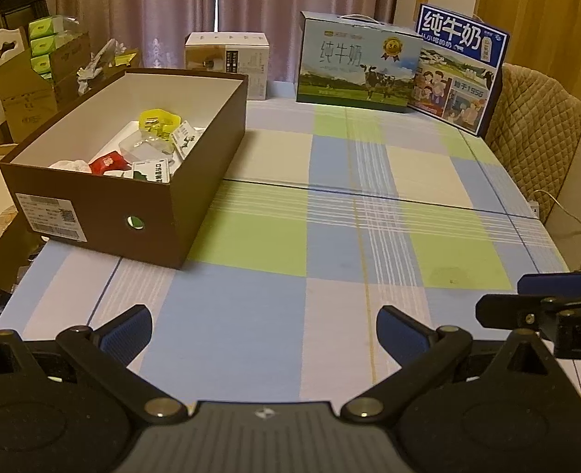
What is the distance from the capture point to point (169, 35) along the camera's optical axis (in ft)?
4.826

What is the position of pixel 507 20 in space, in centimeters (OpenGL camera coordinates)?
(60.7, 57.4, -65.9)

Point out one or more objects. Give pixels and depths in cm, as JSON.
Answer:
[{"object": "checked tablecloth", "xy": [320, 254], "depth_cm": 42.3}, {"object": "white box", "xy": [227, 60], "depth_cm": 65.8}, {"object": "padded chair", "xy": [537, 120], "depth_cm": 79.4}, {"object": "brown shoebox", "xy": [163, 213], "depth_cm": 31.7}, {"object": "red packet", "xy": [106, 161], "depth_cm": 47.5}]

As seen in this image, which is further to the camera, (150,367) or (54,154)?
(54,154)

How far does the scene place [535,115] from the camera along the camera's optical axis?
0.784 m

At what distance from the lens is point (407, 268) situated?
422mm

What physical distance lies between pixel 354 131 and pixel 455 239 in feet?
1.058

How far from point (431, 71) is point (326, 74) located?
0.901 feet

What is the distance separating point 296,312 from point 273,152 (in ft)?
1.057

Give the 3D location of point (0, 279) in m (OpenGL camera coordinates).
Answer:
(-0.616, -0.101, -0.538)

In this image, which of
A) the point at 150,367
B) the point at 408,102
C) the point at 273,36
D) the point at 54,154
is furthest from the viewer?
the point at 273,36

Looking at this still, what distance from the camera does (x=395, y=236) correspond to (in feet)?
1.528

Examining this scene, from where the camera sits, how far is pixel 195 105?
1.921ft

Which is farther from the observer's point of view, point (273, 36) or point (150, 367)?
point (273, 36)

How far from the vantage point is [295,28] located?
1491 millimetres

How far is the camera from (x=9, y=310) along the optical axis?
29.2cm

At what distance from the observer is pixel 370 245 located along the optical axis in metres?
0.447

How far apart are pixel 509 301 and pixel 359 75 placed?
2.246ft
